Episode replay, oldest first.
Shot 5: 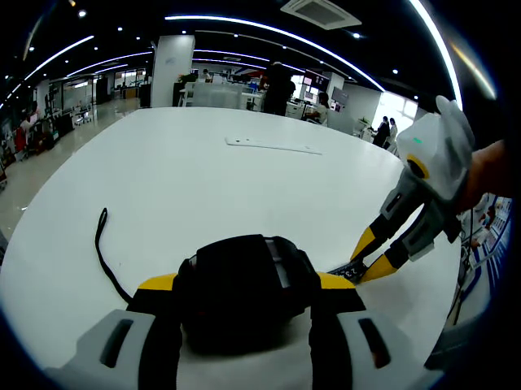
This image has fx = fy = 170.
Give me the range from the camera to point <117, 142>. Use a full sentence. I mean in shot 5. Measured from the camera, point <117, 142> is 0.333 m away.
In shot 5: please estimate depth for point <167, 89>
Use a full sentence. The range from the camera to point <167, 89> is 3.927 m.
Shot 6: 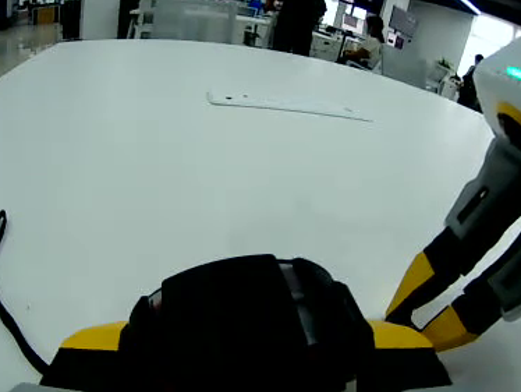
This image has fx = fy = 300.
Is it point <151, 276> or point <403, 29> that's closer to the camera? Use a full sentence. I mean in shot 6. Of point <151, 276> and point <403, 29>, the lower depth value goes to point <151, 276>.
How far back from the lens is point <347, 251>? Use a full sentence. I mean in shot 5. The distance between the camera and point <347, 251> comes out to 0.194 m.
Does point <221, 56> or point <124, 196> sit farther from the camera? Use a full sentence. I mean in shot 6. Of point <221, 56> and point <124, 196>, the more remote from the camera is point <221, 56>.
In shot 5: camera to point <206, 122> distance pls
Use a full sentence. The picture puts point <206, 122> at a depth of 0.552 m.
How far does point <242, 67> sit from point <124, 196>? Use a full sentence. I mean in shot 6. The actual distance between point <124, 196> and point <242, 67> is close to 0.528 m.
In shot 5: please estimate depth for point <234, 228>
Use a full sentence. The distance between the lens and point <234, 228> is 0.197 m.
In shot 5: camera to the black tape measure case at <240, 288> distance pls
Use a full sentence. The picture puts the black tape measure case at <240, 288> at a depth of 0.068 m.
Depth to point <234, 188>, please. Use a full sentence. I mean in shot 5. The depth of point <234, 188> is 0.260 m.
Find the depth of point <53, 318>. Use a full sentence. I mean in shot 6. Point <53, 318> lies at roughly 0.121 m from the camera.
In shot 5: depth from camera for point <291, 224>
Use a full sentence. The range from the camera to point <291, 224> is 0.219 m.
